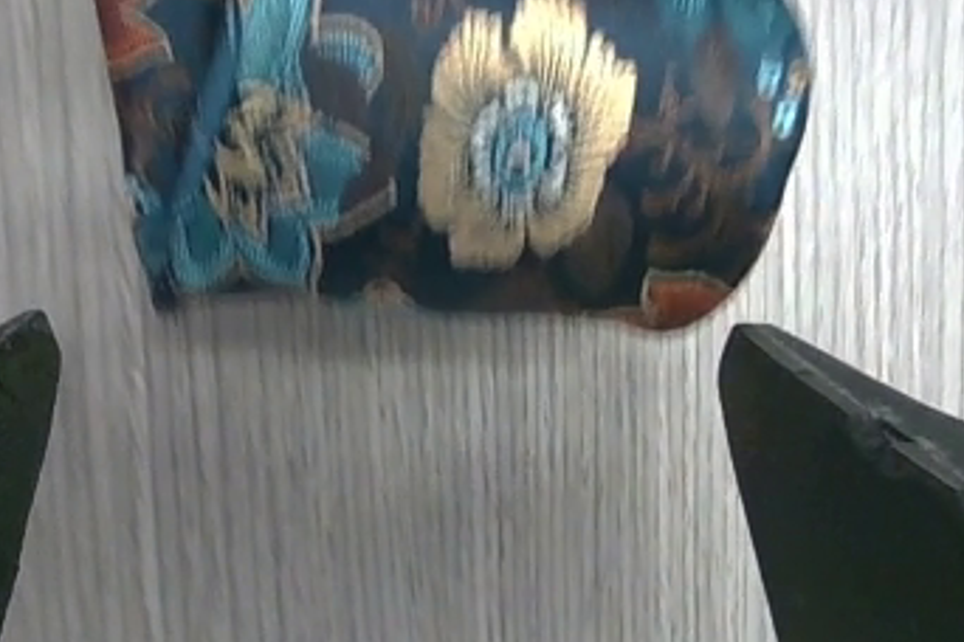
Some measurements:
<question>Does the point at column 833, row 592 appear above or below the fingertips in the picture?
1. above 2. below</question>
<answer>2</answer>
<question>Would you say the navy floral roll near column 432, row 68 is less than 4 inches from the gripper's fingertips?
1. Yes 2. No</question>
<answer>1</answer>
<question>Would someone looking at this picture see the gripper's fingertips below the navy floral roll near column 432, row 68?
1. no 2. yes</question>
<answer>2</answer>
